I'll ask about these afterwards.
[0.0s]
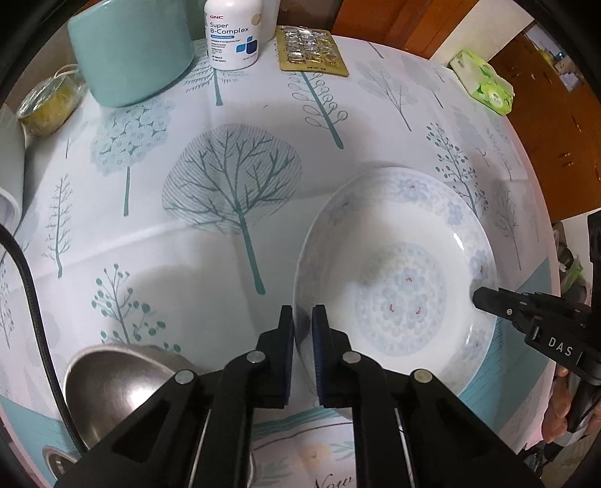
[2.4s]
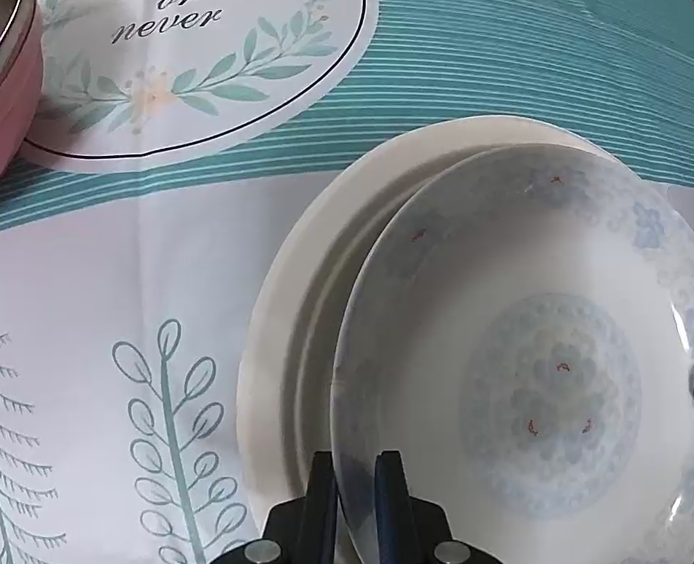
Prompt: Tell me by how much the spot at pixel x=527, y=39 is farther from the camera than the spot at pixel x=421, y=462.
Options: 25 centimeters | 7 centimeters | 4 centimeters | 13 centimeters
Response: 7 centimeters

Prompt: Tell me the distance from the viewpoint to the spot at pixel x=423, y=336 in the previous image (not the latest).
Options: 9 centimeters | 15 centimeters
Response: 15 centimeters

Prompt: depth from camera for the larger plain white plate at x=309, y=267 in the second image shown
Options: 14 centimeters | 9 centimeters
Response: 14 centimeters

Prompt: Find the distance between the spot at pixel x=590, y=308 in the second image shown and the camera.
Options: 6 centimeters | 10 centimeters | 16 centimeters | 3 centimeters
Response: 16 centimeters

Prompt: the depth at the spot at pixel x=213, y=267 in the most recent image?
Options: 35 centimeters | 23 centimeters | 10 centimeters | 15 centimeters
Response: 15 centimeters

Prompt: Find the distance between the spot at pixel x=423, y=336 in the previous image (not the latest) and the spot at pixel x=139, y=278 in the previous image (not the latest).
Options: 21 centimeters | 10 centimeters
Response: 21 centimeters

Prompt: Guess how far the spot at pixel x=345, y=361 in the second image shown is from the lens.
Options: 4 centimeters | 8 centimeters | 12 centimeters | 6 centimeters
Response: 12 centimeters

